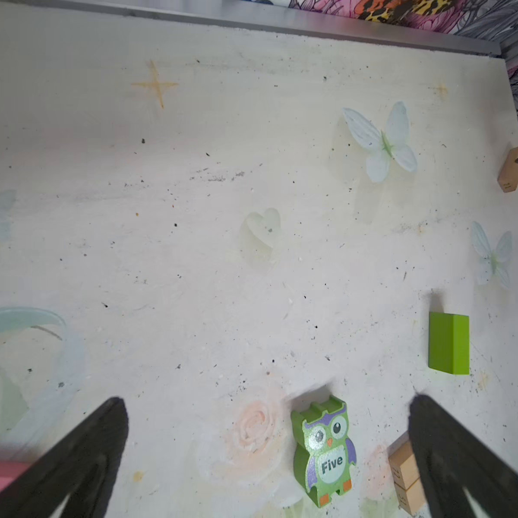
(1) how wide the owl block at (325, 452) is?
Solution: ~54 mm
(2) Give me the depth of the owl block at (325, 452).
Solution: ~246 mm
